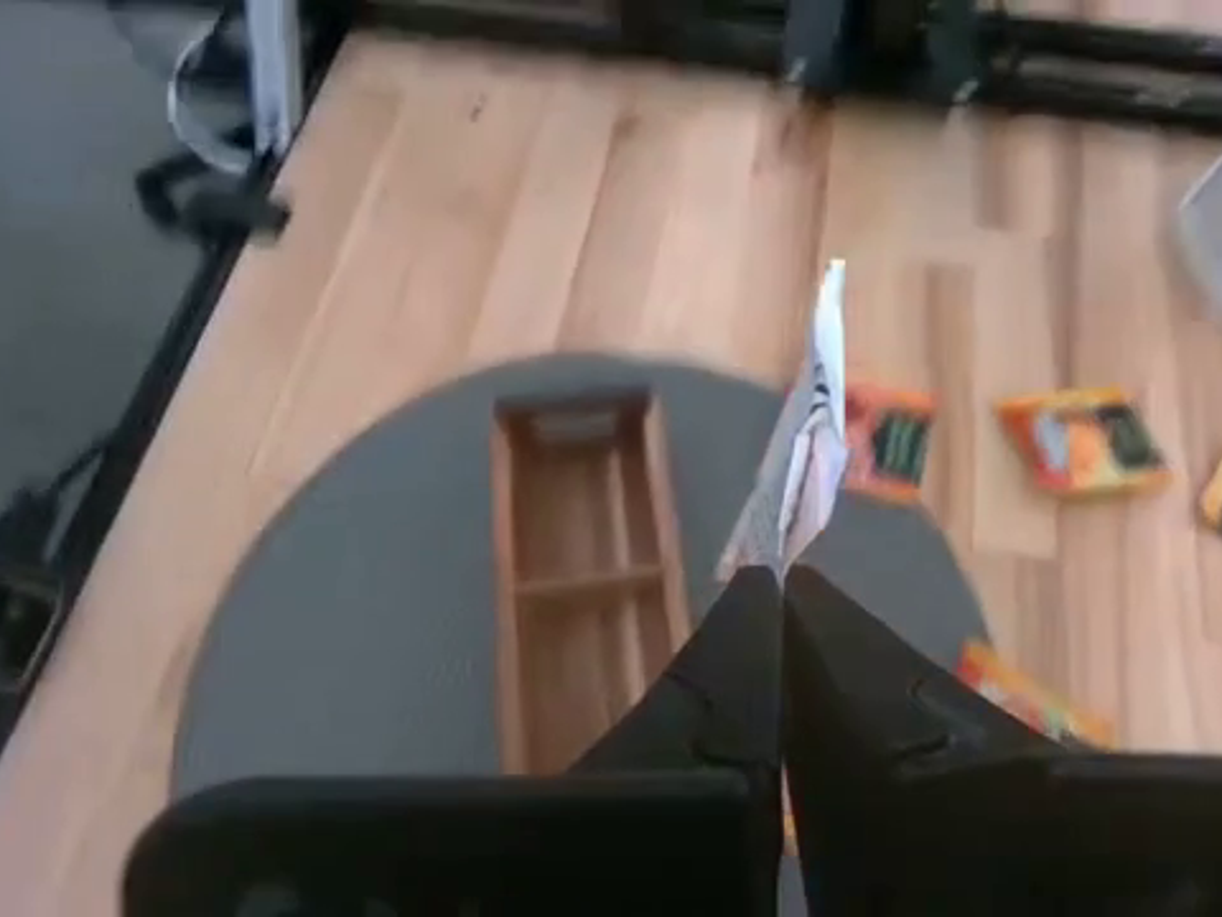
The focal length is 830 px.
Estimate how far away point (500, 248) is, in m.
0.485
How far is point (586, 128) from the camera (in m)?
0.526
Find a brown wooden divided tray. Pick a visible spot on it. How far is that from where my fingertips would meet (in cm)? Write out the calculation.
Where the fingertips would meet: pixel (774, 603), depth ~ 10.9 cm
Brown wooden divided tray: pixel (586, 533), depth ~ 40.1 cm
Ahead = object depth - fingertip depth = 40.1 - 10.9 = 29.2 cm
Right of the fingertips ~ -6.3 cm
Down from the fingertips ~ 1.6 cm
Straight-line distance = sqrt(ahead**2 + right**2 + down**2) = sqrt(29.2**2 + (-6.3)**2 + 1.6**2) = 29.9 cm
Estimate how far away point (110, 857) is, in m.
0.346
